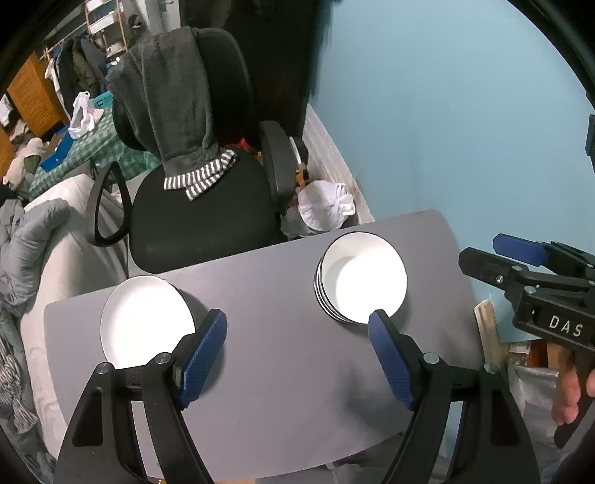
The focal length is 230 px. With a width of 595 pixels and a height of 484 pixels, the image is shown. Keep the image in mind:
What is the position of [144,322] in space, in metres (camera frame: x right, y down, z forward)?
(-0.234, 0.109, 0.281)

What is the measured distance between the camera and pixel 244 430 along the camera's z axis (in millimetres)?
255

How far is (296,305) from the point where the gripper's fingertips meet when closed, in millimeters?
201

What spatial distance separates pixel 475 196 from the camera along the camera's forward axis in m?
0.311

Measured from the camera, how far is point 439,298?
34.7 cm

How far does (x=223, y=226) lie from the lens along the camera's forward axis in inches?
23.27

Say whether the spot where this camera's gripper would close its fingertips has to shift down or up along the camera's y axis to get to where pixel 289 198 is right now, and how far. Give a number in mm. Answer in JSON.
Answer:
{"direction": "up", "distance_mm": 150}

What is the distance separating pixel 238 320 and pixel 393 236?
292 millimetres

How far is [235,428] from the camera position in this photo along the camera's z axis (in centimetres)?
25.4

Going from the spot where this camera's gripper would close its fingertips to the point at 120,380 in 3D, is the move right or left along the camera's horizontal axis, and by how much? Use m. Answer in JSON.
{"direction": "left", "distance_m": 0.068}

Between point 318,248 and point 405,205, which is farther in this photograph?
point 405,205

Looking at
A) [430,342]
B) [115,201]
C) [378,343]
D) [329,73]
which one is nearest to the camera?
[378,343]

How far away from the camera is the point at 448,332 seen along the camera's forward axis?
0.327m

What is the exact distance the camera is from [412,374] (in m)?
0.066

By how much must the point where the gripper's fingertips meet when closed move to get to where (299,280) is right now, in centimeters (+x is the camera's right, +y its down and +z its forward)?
(0.5, 0.8, 20.9)

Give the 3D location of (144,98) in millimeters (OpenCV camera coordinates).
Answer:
(-426, -426, 421)

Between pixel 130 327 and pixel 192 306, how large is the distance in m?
0.116

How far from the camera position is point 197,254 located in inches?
22.35

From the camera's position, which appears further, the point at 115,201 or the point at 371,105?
the point at 115,201

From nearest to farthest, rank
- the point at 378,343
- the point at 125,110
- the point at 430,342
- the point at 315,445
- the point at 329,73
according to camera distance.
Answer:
the point at 378,343 → the point at 315,445 → the point at 430,342 → the point at 125,110 → the point at 329,73

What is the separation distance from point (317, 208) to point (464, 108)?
0.567m

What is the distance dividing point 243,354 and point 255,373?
0.108 feet

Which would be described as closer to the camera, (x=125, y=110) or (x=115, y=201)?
(x=125, y=110)

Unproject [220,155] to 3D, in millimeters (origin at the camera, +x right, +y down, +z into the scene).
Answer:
(-233, -297, 631)

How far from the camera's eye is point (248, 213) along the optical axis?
60.7 centimetres

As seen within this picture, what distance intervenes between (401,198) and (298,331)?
437 millimetres

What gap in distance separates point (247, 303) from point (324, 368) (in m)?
0.149
